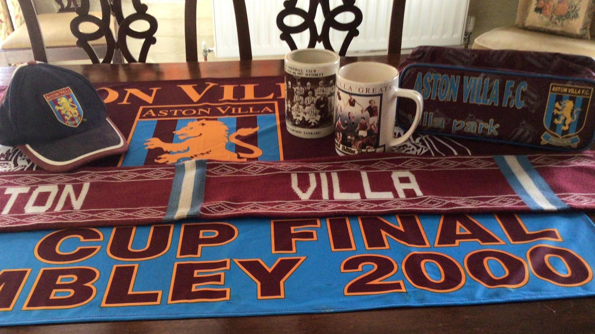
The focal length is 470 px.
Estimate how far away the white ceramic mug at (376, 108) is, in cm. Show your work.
Endpoints: (378, 62), (378, 152)
Physical span: about 13.4 cm
Apparent span = 152 - 62 = 90 px
Distance = focal length * physical span / apparent span = 470 * 13.4 / 90 = 70.0 cm
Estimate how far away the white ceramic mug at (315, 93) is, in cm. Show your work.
Endpoints: (312, 48), (312, 139)
Physical span: about 14.9 cm
Apparent span = 139 - 48 = 91 px
Distance = focal length * physical span / apparent span = 470 * 14.9 / 91 = 77.0 cm
